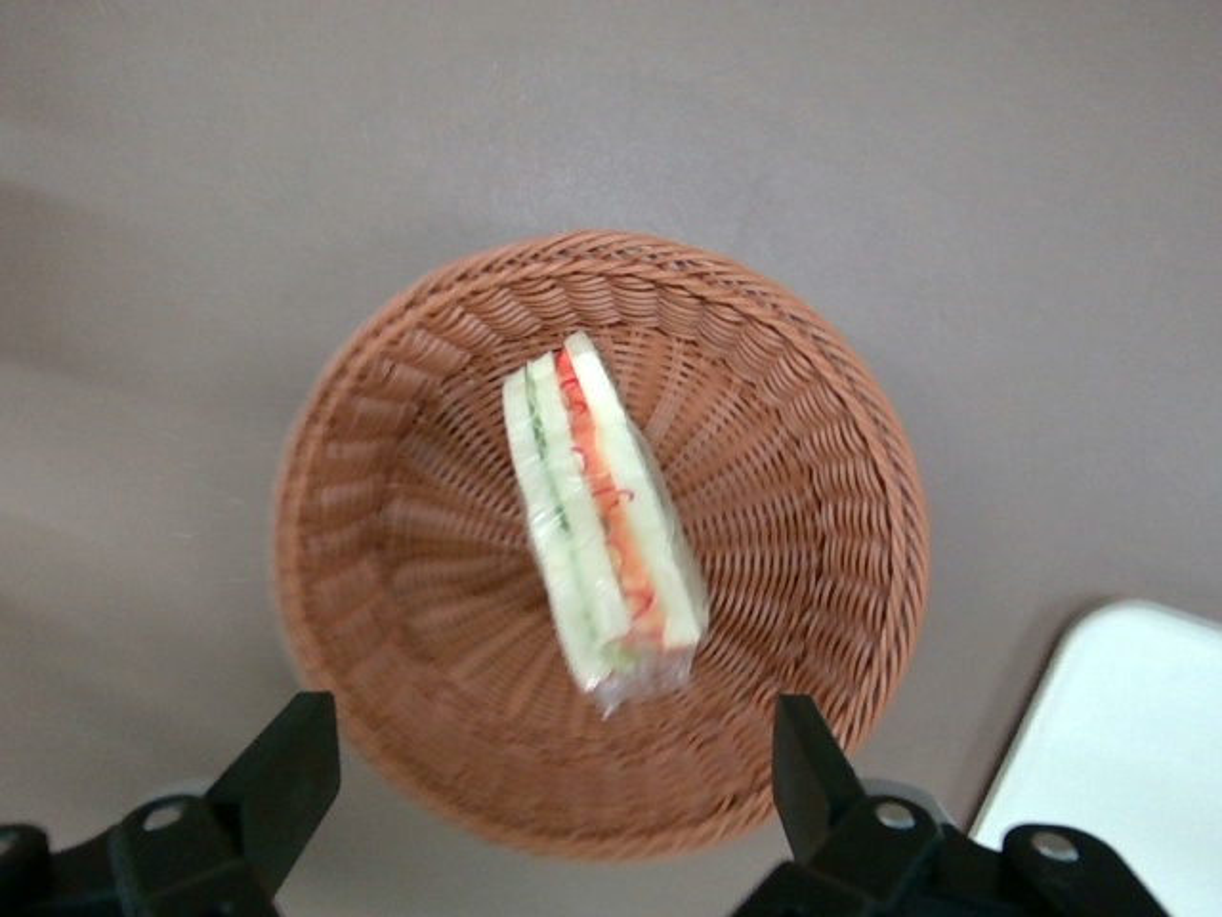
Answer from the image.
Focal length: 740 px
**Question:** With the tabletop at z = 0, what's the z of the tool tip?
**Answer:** roughly 0.217 meters

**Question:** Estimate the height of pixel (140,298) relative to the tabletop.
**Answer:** roughly 0.000 meters

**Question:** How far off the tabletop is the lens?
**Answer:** roughly 0.368 meters

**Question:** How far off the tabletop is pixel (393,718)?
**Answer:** roughly 0.035 meters

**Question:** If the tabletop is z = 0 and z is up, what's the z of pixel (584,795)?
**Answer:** roughly 0.032 meters

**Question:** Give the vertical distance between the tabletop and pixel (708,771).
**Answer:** roughly 0.032 meters

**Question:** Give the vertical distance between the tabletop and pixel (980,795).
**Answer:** roughly 0.000 meters

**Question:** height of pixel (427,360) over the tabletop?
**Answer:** roughly 0.031 meters

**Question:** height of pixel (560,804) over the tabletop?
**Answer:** roughly 0.037 meters

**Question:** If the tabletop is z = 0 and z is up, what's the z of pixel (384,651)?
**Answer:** roughly 0.022 meters

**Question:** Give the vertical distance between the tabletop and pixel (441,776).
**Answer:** roughly 0.041 meters

